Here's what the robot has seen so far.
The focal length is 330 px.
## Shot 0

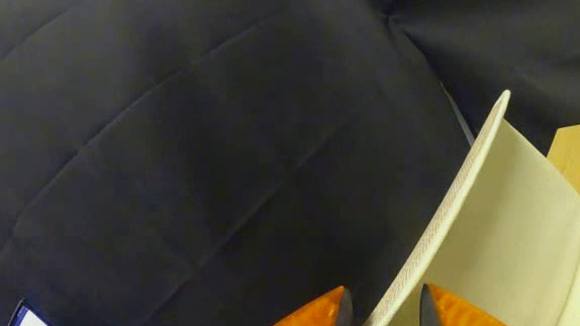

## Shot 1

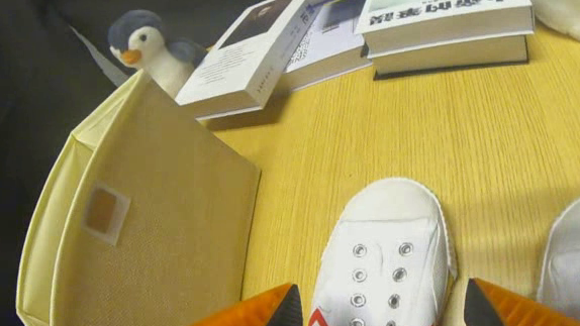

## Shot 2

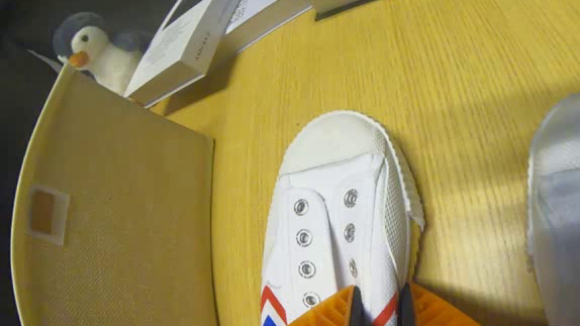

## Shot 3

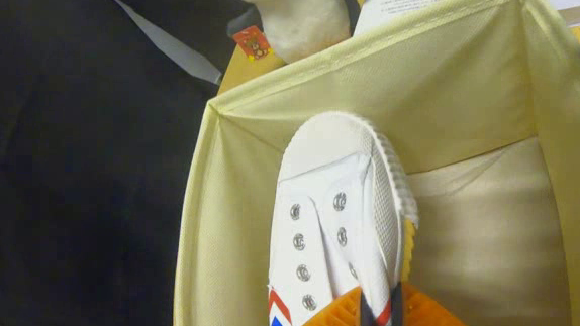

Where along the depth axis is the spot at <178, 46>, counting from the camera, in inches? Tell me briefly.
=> That's 36.8 inches.
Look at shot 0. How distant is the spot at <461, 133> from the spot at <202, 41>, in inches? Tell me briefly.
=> Roughly 31.2 inches in a straight line.
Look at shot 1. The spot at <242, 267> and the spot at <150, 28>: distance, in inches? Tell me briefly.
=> Roughly 16.6 inches in a straight line.
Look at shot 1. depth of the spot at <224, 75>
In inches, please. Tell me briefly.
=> I'd say 16.4 inches.
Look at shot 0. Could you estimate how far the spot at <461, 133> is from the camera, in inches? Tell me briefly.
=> Maybe 36.3 inches.
